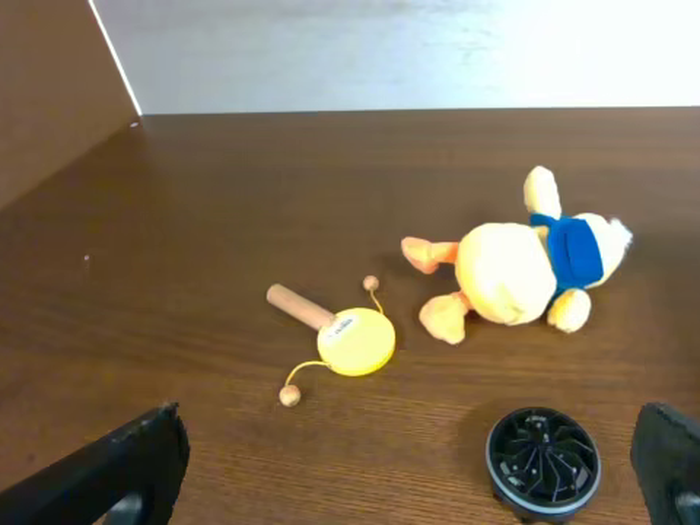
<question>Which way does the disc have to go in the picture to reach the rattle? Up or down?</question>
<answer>up</answer>
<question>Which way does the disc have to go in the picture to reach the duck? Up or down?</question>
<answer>up</answer>
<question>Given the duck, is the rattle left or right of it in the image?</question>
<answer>left</answer>
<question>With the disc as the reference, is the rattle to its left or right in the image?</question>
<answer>left</answer>
